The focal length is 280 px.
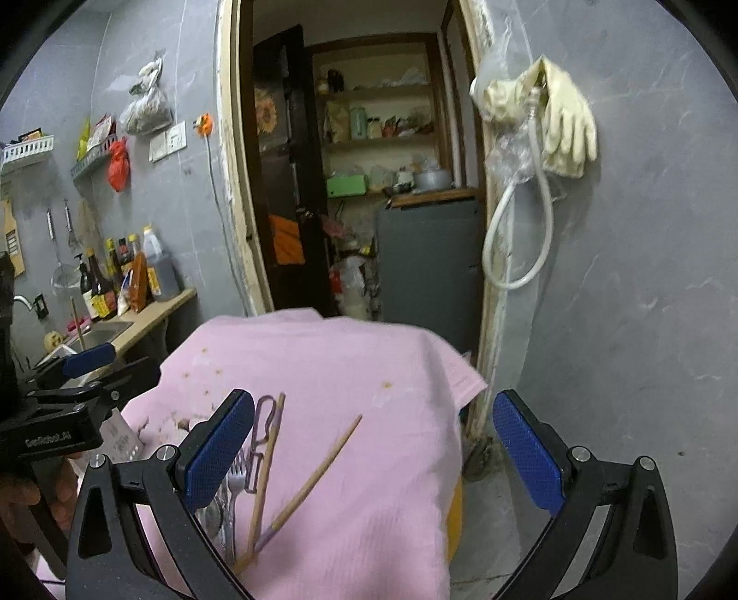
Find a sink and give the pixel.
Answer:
(99, 329)

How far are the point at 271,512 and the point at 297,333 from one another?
12.35 inches

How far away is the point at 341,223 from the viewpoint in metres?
2.012

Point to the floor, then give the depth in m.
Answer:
(498, 530), 0.705 m

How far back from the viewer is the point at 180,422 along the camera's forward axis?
316 mm

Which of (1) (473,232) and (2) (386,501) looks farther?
(1) (473,232)

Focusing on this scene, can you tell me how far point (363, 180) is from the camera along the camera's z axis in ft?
5.590

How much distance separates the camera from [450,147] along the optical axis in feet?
5.165

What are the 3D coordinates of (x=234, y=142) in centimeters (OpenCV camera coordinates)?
(-38.5, -47.4, 62.6)

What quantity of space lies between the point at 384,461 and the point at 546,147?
0.562 metres

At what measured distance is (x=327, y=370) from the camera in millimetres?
406

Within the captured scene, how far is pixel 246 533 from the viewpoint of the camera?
0.187 meters

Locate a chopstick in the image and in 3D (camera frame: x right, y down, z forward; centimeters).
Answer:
[318, 476], at (-5.3, 16.7, 25.2)

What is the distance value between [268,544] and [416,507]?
14.2 cm

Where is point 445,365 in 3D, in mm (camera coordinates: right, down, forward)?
(126, 91, 465)

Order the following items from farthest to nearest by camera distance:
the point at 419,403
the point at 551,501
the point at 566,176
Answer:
the point at 566,176 > the point at 419,403 > the point at 551,501

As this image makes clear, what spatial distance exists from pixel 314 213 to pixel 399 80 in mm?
1169

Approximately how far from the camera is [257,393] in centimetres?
36.8

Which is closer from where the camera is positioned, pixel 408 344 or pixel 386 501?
pixel 386 501

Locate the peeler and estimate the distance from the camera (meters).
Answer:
(260, 434), 0.305 meters

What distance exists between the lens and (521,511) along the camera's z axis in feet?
2.272
